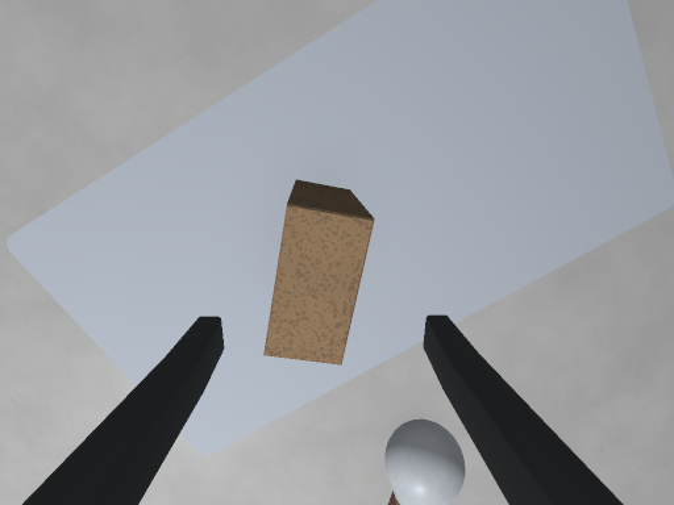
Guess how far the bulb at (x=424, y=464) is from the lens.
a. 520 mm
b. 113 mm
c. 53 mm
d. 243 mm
d
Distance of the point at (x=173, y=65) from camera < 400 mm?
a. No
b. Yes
b
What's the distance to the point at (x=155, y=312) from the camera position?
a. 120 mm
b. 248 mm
b
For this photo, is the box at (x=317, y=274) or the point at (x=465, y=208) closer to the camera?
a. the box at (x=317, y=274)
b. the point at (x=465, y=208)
a
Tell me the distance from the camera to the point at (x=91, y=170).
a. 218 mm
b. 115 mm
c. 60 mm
a
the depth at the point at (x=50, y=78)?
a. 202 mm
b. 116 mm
a
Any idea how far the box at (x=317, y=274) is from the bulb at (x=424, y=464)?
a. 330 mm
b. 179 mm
b
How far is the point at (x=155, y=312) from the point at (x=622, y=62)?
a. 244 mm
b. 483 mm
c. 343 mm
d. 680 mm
c
